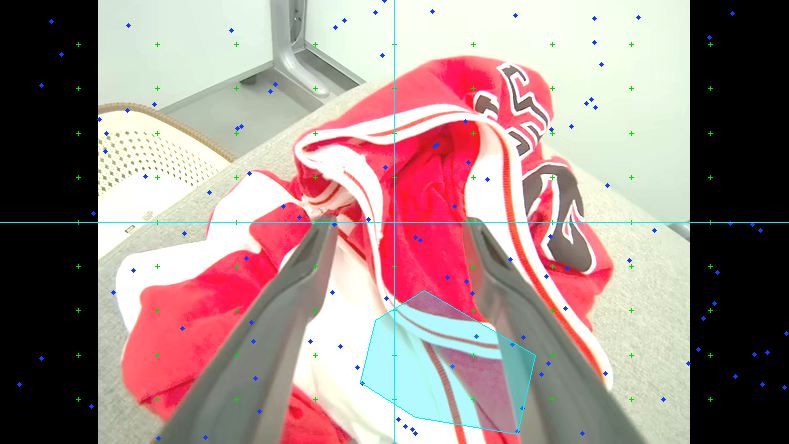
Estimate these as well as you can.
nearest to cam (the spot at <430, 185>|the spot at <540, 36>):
the spot at <430, 185>
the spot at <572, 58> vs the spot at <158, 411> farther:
the spot at <572, 58>
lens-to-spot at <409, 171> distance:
15.5 cm
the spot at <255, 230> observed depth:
17.4 cm
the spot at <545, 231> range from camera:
14.5 cm
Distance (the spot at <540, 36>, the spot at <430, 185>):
52.9 cm
